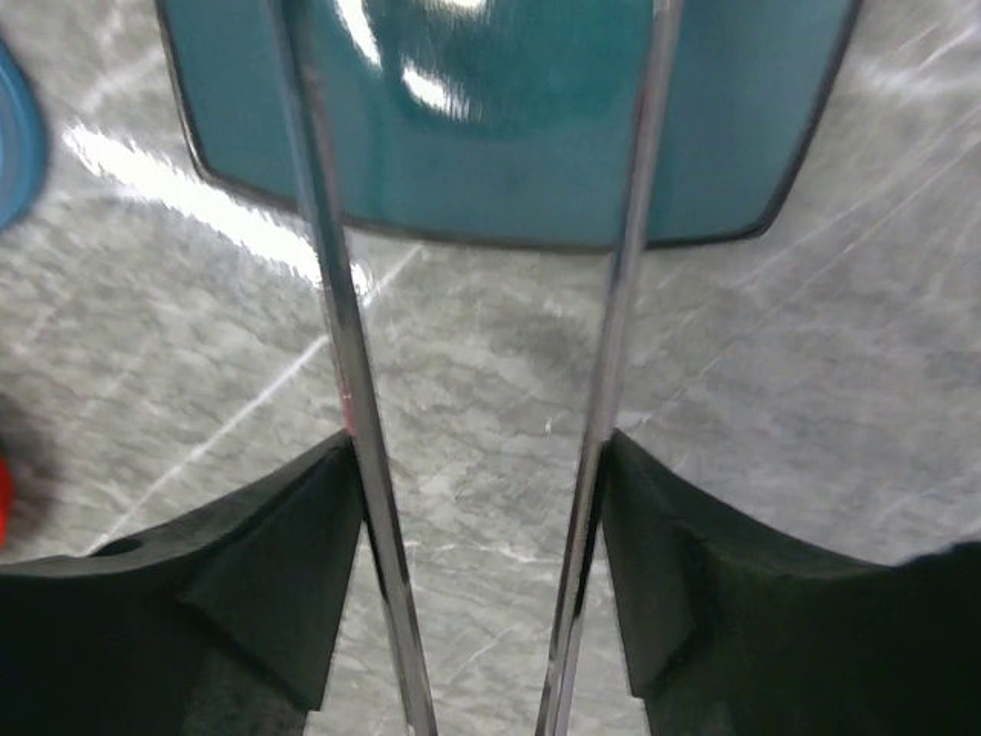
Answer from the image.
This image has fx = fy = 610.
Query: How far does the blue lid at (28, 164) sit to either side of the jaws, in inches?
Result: Left: 6.0 inches.
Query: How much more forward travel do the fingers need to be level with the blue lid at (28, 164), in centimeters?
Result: Approx. 9.6 centimeters.
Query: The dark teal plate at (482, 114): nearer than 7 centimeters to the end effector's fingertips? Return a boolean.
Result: False
